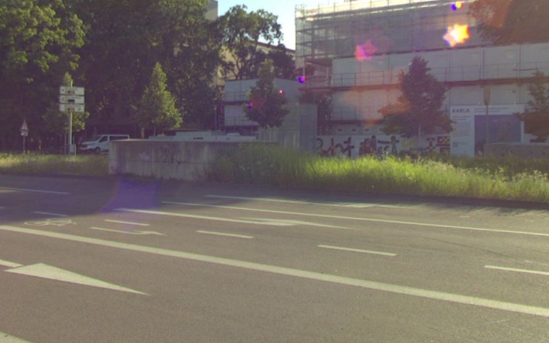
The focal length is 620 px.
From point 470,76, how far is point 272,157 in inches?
1458

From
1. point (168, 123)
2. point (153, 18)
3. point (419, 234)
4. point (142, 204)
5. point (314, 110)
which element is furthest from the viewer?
point (153, 18)

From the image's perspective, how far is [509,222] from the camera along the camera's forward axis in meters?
10.2

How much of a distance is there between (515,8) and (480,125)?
16.5m

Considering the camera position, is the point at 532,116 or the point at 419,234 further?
the point at 532,116

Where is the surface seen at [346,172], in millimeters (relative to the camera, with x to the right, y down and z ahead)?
(1595, 8, 14433)

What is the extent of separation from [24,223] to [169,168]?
24.2 feet

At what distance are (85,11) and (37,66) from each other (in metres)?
20.7

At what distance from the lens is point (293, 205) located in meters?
12.3

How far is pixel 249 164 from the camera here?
16118mm

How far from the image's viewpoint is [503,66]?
158ft

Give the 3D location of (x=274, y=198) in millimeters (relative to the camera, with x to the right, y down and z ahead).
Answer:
(-40, 568, 13513)

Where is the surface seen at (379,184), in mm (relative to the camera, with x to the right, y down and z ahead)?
(2208, 260, 13870)

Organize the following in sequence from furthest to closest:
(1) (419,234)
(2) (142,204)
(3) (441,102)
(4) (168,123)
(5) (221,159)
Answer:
(4) (168,123), (3) (441,102), (5) (221,159), (2) (142,204), (1) (419,234)

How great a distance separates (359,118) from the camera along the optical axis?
54.1 m

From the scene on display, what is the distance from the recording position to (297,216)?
10.8 meters

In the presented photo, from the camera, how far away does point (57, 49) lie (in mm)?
65555

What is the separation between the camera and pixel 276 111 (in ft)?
116

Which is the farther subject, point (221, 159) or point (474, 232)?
point (221, 159)

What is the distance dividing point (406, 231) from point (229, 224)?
2674mm

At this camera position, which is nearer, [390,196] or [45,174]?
[390,196]

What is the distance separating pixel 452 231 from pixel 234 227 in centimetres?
313

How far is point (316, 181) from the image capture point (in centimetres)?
1469
